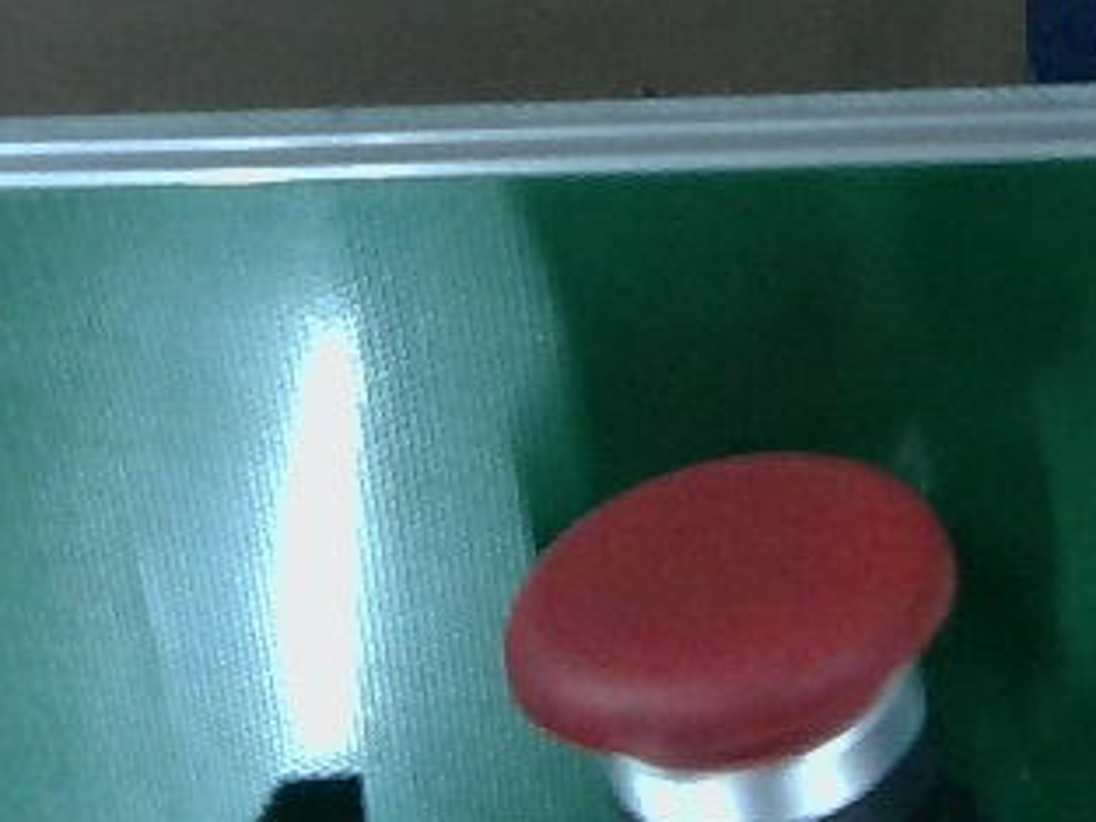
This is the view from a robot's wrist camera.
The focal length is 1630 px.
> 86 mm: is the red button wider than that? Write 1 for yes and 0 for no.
0
